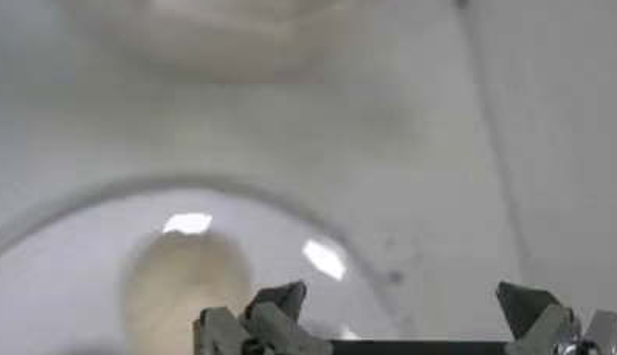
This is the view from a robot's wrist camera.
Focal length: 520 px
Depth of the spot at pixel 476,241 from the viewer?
47.2 centimeters
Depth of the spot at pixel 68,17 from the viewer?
41.4 centimeters
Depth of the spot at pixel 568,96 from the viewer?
47.9 centimeters
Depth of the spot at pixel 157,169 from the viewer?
39.4 centimeters
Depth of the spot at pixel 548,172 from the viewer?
50.7 centimeters
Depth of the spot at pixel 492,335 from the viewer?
44.1 centimeters
